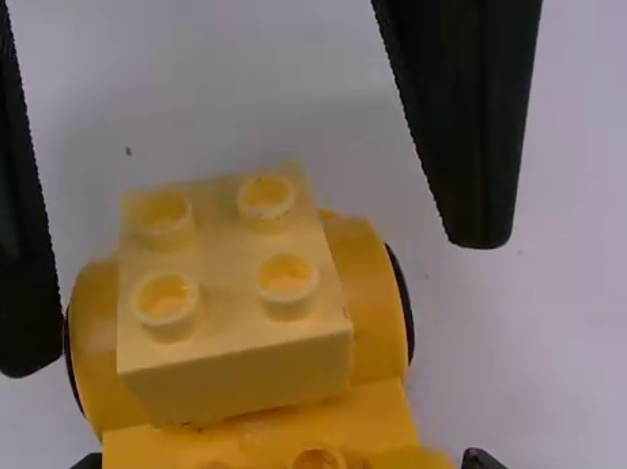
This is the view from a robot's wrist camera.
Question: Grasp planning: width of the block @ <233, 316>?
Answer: About 3.2 cm.

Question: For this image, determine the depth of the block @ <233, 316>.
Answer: About 7.6 cm.

